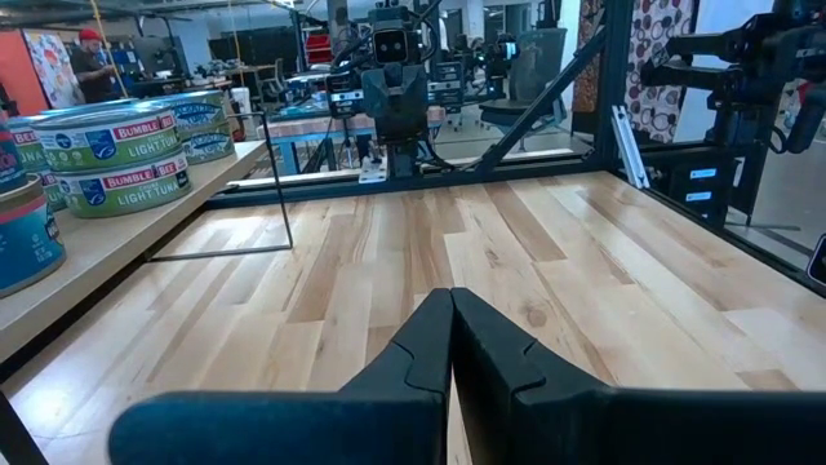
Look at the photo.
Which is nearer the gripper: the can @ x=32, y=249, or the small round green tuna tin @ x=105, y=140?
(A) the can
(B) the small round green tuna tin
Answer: (A) the can
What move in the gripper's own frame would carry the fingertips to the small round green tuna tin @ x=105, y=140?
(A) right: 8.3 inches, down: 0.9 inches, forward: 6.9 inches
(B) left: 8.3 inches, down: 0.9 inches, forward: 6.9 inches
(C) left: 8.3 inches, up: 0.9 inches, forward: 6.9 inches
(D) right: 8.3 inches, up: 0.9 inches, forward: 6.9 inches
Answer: (C) left: 8.3 inches, up: 0.9 inches, forward: 6.9 inches
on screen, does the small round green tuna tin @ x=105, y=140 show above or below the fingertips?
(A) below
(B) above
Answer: (B) above
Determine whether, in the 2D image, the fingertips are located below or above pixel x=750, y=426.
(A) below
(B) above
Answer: (B) above
